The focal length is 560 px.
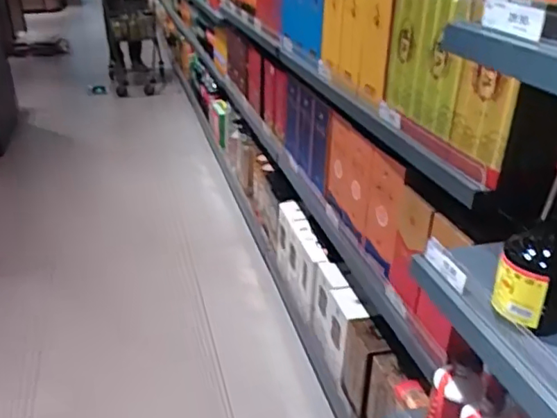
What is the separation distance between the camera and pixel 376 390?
133.2 cm

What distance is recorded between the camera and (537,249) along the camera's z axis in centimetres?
69.0

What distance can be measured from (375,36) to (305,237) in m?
0.743

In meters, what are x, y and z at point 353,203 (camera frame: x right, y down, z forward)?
(0.183, -0.013, 1.374)

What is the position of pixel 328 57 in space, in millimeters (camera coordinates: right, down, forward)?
(129, -391, 1444)

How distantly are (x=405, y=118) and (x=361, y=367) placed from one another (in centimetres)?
65.3

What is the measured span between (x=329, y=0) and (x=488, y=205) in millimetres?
728

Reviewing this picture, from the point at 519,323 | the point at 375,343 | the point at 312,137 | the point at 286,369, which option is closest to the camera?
the point at 519,323

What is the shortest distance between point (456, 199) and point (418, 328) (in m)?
0.317

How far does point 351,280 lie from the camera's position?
61.10 inches

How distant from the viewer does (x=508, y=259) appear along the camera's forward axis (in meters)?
0.705

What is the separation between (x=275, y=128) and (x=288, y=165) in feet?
0.780

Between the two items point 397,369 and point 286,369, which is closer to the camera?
point 397,369

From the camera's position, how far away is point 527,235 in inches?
27.63

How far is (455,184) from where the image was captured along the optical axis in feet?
3.142

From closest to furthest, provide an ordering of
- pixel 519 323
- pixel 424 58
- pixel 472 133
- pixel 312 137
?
pixel 519 323
pixel 472 133
pixel 424 58
pixel 312 137

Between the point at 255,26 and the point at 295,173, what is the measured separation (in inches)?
23.28

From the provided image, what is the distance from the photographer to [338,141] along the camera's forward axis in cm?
145.9

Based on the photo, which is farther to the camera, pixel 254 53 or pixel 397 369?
pixel 254 53

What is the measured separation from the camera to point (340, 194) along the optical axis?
1.445m

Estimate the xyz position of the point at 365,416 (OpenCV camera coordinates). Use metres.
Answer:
(0.218, 0.517, 1.404)

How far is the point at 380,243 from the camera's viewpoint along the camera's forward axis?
1278 millimetres

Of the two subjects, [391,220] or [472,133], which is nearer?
[472,133]
